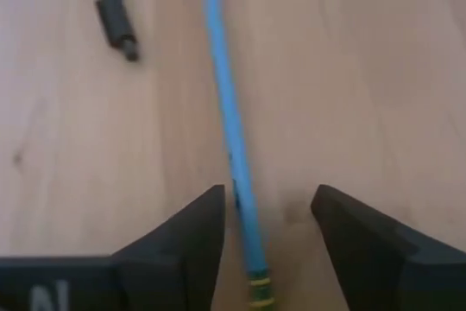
[INFO] the blue pencil at (x=231, y=146) lateral side: Left.
[INFO] gripper line to the blue pencil at (x=231, y=146), vertical (wrist cam): Up 23 mm.
